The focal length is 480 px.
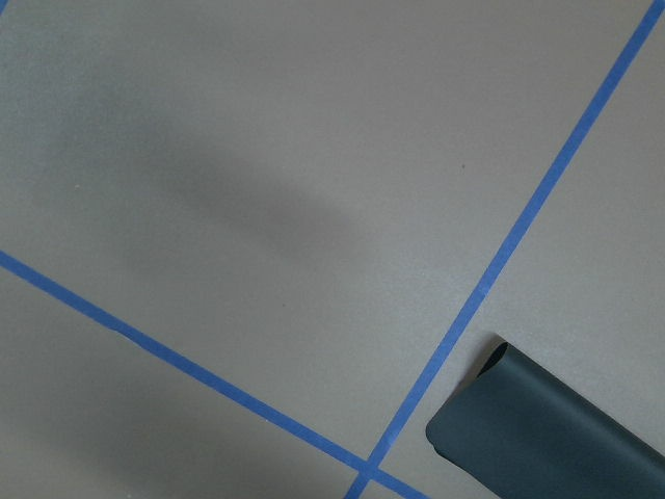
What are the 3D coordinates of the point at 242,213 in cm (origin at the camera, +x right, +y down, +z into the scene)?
(-6.4, -2.4, 34.3)

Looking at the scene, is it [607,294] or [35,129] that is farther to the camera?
[607,294]

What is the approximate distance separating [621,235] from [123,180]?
36.2 cm

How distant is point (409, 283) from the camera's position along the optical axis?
35.1 cm

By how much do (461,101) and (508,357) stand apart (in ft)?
0.608

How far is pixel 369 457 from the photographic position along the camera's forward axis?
1.197ft

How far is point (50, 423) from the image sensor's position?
1.172ft

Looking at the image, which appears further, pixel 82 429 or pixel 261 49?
pixel 82 429

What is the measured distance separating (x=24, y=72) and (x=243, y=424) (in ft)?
0.967

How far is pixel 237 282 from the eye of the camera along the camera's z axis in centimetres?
34.8

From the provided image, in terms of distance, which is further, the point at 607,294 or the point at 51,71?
the point at 607,294

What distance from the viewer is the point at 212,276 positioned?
34.8cm

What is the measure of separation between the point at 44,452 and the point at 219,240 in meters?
0.210

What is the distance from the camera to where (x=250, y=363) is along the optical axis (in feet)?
1.166

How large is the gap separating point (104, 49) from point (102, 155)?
0.072 m

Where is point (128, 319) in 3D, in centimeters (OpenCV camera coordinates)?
(-14.9, 5.3, 35.0)

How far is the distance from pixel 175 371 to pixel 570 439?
0.296 meters

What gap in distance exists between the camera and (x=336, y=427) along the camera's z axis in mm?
362

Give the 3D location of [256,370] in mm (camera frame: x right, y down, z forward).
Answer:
(-57, 91, 356)

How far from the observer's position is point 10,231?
1.119 ft

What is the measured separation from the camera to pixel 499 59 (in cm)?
33.4
